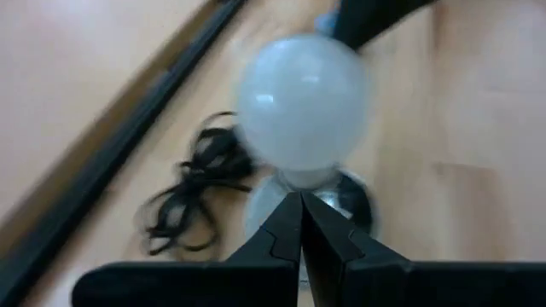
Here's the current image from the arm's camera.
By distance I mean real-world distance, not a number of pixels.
- the point at x=396, y=105–the point at x=281, y=120 distance: 20 cm
- estimated depth of the point at x=289, y=15: 42 cm
- distant one of the point at x=455, y=32, the point at x=66, y=240: the point at x=455, y=32
- excess range of the point at x=396, y=105 relative to the point at x=384, y=20: 14 cm
- the point at x=27, y=159 z distance from camera: 30 cm
- the point at x=281, y=120 distance to camera: 12 cm
- distance the point at x=66, y=240 to the point at x=289, y=15: 40 cm
